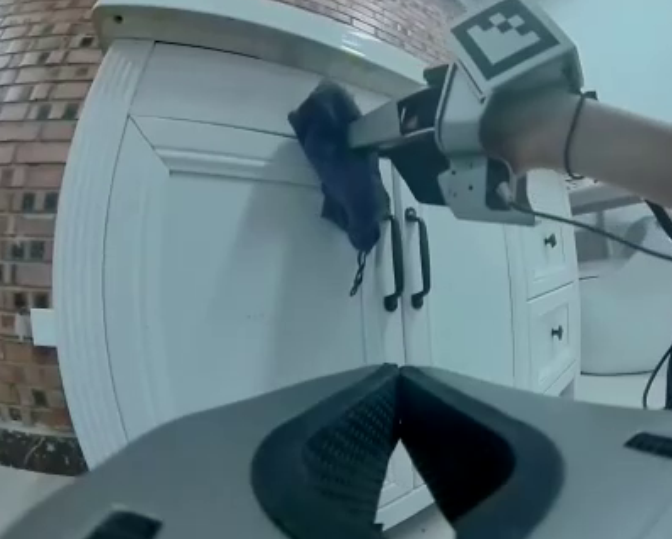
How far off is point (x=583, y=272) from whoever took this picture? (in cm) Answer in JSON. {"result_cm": 69.1}
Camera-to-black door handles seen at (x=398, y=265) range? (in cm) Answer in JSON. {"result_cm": 28.2}
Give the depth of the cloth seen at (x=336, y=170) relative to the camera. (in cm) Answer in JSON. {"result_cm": 22.0}
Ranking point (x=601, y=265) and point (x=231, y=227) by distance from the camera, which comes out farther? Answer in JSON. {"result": "point (x=601, y=265)"}
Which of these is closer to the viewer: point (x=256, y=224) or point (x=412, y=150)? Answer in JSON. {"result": "point (x=412, y=150)"}
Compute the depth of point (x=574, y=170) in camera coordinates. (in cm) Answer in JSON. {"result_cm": 11.0}
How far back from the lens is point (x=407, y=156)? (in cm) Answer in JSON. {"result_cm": 19.8}
